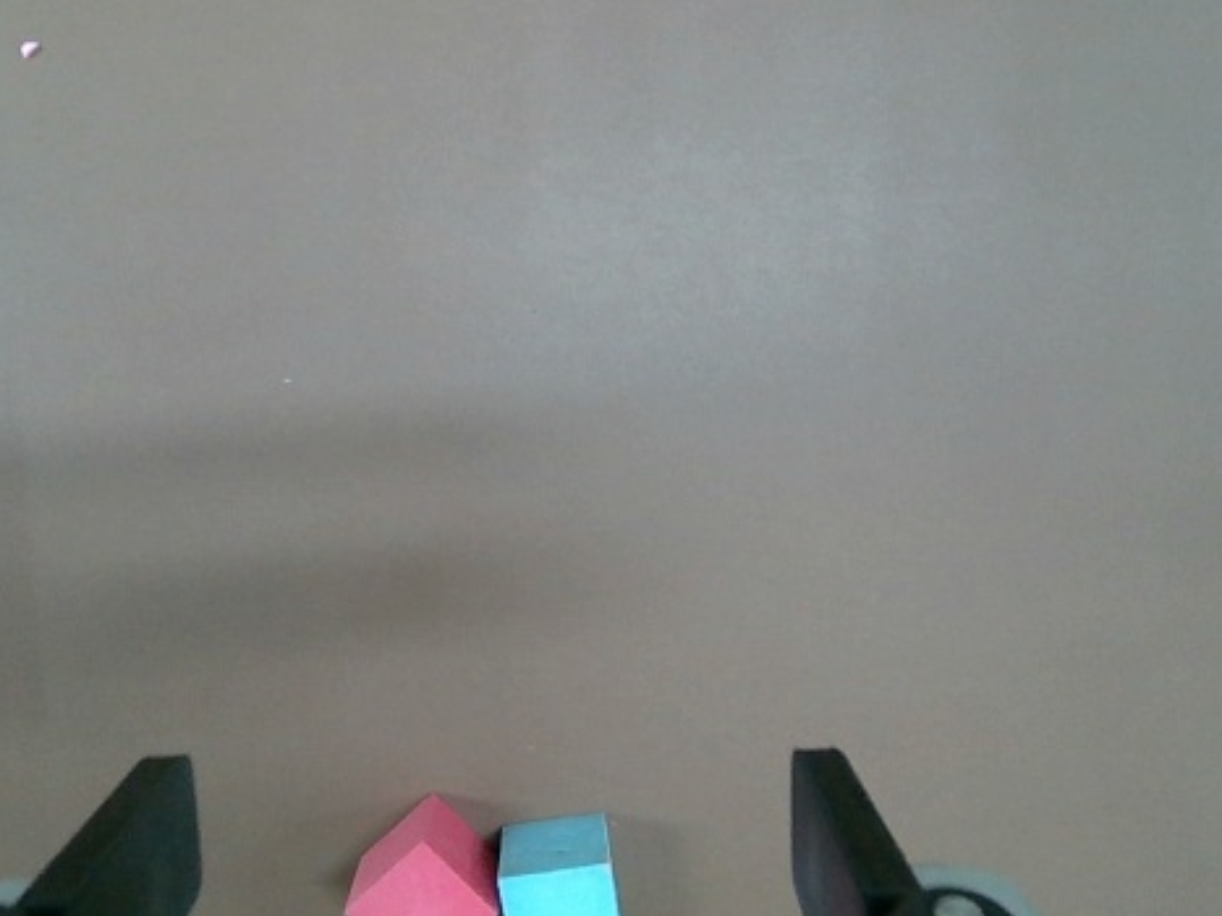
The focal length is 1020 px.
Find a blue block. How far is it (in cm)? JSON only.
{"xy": [558, 898], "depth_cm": 54.6}
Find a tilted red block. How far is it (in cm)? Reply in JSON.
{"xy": [422, 888], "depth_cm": 54.0}
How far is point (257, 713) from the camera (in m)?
0.588
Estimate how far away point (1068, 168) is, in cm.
57.3
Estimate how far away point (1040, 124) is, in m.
0.571
